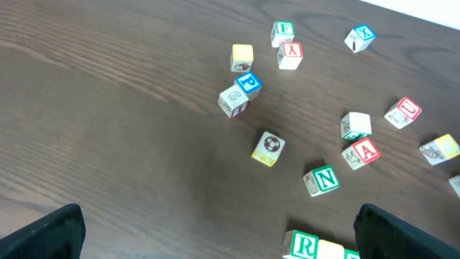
If you walked around to the far side and faced the camera, would the plain-sided block @ column 362, row 36 be on your left or right relative to the pale wooden cube @ column 271, row 144?
[A] right
[B] left
[B] left
Someone behind the camera has a finger on the pale wooden cube @ column 271, row 144. Should I tell them to slide it right or left to reach the plain-sided block @ column 362, row 36?
[A] right
[B] left
[A] right
